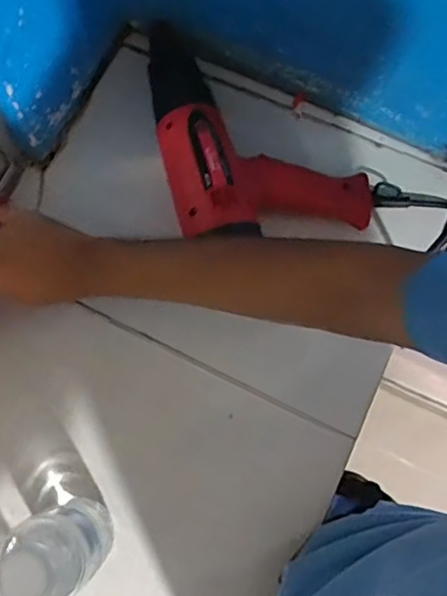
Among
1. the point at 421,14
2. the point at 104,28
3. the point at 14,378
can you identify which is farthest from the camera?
the point at 104,28

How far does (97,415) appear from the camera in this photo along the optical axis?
0.557m

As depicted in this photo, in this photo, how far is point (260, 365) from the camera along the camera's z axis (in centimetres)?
57.9

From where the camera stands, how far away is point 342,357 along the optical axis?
0.559 m

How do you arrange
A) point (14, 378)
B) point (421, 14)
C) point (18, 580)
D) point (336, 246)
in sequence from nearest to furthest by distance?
point (18, 580)
point (336, 246)
point (421, 14)
point (14, 378)

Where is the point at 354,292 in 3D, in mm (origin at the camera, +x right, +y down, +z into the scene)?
(87, -4, 419)

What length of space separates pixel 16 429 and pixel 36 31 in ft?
1.172

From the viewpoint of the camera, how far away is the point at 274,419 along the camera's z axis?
0.582 metres

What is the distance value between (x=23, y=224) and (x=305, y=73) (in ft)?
1.065

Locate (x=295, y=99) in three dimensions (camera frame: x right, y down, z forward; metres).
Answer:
(0.075, -0.213, 0.652)

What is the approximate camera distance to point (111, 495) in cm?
54.8

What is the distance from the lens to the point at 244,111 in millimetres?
632

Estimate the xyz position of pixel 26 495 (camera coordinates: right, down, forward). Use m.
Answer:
(-0.181, 0.179, 0.549)

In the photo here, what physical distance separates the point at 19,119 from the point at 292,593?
45.9 centimetres

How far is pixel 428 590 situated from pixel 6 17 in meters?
0.473

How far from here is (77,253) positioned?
50.8 cm

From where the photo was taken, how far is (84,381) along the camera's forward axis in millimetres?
558

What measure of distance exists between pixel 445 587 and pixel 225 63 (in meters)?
0.539

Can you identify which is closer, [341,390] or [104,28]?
[341,390]

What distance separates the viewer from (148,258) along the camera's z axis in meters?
0.492

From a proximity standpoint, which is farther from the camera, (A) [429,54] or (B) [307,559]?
(A) [429,54]

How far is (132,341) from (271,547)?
22.0cm

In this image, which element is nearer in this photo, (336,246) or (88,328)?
(336,246)
